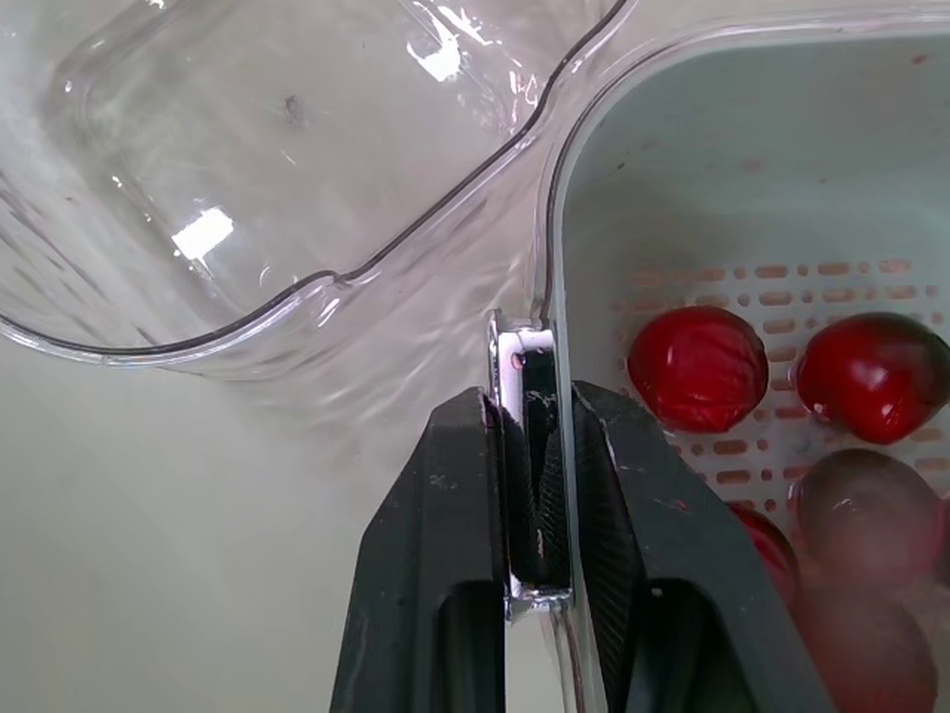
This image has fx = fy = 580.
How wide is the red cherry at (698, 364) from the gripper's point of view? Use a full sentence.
The red cherry at (698, 364) is approximately 3.0cm in width.
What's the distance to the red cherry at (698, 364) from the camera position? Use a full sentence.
The depth of the red cherry at (698, 364) is 12.8cm.
